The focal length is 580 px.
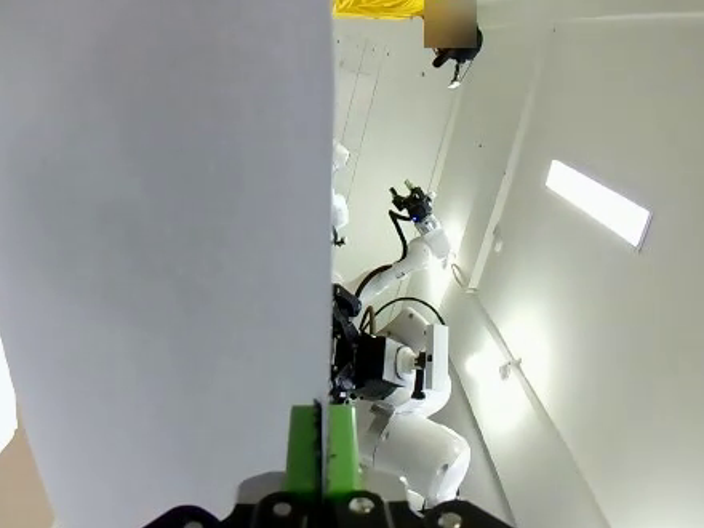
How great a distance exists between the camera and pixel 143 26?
153 millimetres

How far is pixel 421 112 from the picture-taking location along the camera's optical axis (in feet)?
15.723

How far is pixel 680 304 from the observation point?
1726mm

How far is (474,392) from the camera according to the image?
3.328 m

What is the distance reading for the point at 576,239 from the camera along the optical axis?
2497 mm

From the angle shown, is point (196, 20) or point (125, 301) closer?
point (196, 20)

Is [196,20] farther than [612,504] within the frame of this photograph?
No

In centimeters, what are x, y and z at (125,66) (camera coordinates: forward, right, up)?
(15.9, -6.8, 6.1)

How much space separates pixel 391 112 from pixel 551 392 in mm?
3038

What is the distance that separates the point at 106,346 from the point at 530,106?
10.851 feet

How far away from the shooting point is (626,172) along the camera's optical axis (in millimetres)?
2158

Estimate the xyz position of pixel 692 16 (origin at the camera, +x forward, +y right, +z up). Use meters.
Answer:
(1.735, 1.266, 0.903)

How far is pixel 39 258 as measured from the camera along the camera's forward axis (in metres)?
0.196

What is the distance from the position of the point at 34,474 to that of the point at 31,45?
437 mm

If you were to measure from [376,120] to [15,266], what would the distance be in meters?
4.810

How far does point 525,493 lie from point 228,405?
104.73 inches

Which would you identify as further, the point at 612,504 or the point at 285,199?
the point at 612,504

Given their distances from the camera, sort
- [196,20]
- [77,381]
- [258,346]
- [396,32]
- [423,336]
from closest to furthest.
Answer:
[196,20]
[258,346]
[77,381]
[423,336]
[396,32]

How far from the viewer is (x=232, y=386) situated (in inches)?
6.93

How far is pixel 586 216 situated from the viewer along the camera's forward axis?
2442 millimetres

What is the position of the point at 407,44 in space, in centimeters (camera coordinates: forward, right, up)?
(466.8, 49.2, 187.2)

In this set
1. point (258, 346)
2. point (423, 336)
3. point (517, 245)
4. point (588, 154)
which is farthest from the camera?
point (517, 245)

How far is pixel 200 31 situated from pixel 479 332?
3.428 meters
